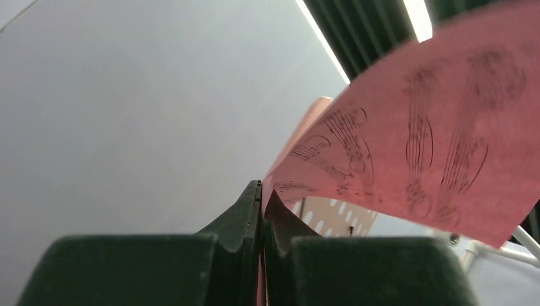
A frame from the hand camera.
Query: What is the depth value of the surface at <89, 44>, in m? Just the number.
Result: 0.445
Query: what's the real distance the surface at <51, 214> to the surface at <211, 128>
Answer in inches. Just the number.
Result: 12.5
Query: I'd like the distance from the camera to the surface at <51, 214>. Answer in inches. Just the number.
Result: 18.1
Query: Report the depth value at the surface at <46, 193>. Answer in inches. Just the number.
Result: 17.8
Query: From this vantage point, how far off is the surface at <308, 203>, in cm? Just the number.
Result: 32.3
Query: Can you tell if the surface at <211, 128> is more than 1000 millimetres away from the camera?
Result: no
